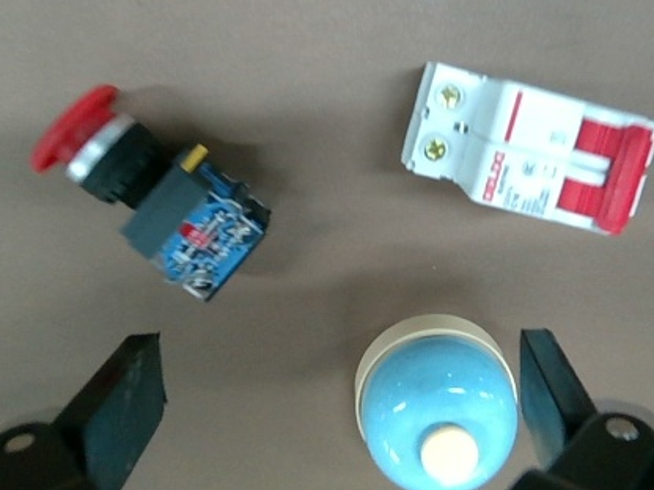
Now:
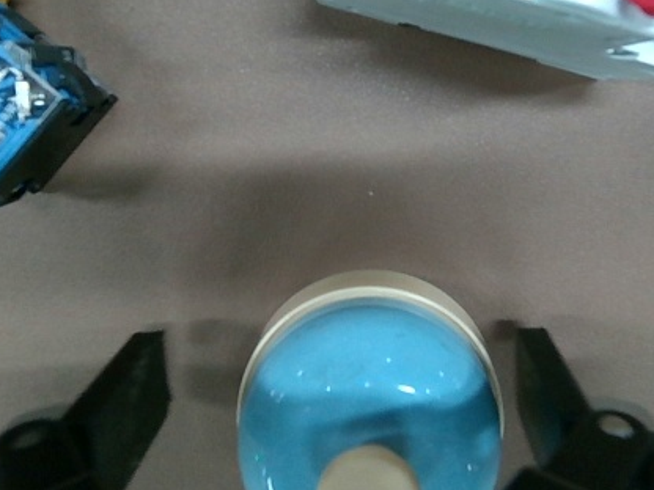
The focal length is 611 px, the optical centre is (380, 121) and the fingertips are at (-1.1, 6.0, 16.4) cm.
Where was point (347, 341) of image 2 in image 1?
[426, 363]
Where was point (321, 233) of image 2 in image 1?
[403, 291]
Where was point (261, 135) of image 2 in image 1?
[364, 233]
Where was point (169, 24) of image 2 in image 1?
[303, 165]
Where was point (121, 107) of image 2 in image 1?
[274, 218]
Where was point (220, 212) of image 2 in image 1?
[338, 279]
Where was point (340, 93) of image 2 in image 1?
[413, 208]
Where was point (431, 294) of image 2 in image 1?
[473, 331]
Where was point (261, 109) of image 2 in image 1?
[364, 217]
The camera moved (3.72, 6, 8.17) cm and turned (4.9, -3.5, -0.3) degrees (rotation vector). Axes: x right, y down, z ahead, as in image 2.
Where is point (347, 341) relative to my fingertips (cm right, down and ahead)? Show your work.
Match in image 1: (426, 363)
Lens distortion: small
Without the rotation = (426, 363) rotated by (-4.9, 3.5, 0.3) degrees = (465, 428)
Disparity in x = 465 - 347 = 118 px
Pixels from centre = 465 - 380 = 85 px
Depth = (focal length * move right - pixels from centre * move ahead) / disparity = (611 * 3.72 - 85 * 8.17) / 118 = (2272.92 - 694.45) / 118 = 1578.47 / 118 = 13.4 cm
Right of the camera = (x - centre x) * depth / focal length = (347 - 380) * 13.4 / 611 = -0.7 cm
Down from the camera = (y - centre y) * depth / focal length = (341 - 121) * 13.4 / 611 = 4.8 cm
Offset = (right, down, depth) - fingertips = (-0.7, 4.8, 13.4) - (-1.1, 6.0, 16.4) = (0.4, -1.2, -3.0) cm
Would closing now pinch that exact spot? maybe
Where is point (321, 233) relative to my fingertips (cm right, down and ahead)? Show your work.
Match in image 1: (403, 291)
Lens distortion: small
Without the rotation = (403, 291) rotated by (-4.9, 3.5, 0.3) degrees = (441, 350)
Disparity in x = 441 - 321 = 120 px
Pixels from centre = 441 - 380 = 61 px
Depth = (focal length * move right - pixels from centre * move ahead) / disparity = (611 * 3.72 - 61 * 8.17) / 120 = (2272.92 - 498.37) / 120 = 1774.55 / 120 = 14.8 cm
Right of the camera = (x - centre x) * depth / focal length = (321 - 380) * 14.8 / 611 = -1.4 cm
Down from the camera = (y - centre y) * depth / focal length = (233 - 121) * 14.8 / 611 = 2.7 cm
Offset = (right, down, depth) - fingertips = (-1.4, 2.7, 14.8) - (-1.1, 6.0, 16.4) = (-0.3, -3.3, -1.6) cm
Would closing now pinch that exact spot? no
